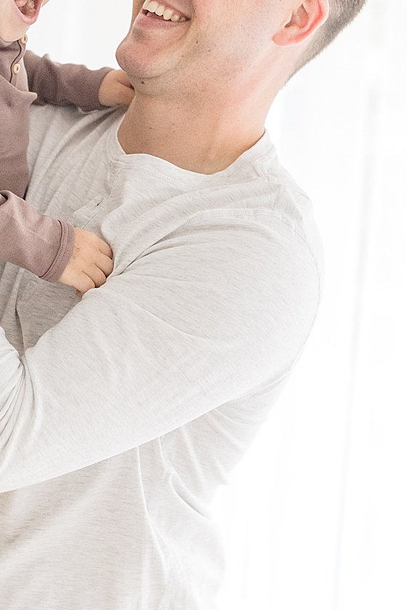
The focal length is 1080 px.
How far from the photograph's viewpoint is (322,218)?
2020mm

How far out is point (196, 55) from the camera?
1.35 meters

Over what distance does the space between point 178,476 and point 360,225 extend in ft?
2.92

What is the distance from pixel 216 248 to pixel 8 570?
43 centimetres

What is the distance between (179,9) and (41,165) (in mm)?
274

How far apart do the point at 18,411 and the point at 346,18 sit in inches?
31.4

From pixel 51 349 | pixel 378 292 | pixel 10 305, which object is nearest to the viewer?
pixel 51 349

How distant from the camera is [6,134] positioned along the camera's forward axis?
4.38 feet

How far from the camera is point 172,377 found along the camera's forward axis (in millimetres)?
1092

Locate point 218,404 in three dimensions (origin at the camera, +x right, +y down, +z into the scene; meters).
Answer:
(0.02, 0.10, 1.14)

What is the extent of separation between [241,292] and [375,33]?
104 cm

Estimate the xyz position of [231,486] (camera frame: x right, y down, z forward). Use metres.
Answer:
(0.05, 0.36, 2.16)

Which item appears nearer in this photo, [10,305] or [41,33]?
[10,305]

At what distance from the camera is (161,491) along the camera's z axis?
1252 millimetres

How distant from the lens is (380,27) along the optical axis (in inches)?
78.5

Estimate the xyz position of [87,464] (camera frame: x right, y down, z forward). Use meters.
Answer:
(-0.12, 0.16, 1.09)

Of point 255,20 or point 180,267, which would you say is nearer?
point 180,267

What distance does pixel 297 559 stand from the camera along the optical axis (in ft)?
6.85

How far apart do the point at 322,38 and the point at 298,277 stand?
0.46 m

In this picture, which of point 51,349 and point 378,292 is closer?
point 51,349

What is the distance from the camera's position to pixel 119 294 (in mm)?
1113

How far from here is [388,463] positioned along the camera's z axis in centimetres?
198

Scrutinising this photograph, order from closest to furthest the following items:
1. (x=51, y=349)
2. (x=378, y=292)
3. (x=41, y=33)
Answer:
(x=51, y=349)
(x=378, y=292)
(x=41, y=33)
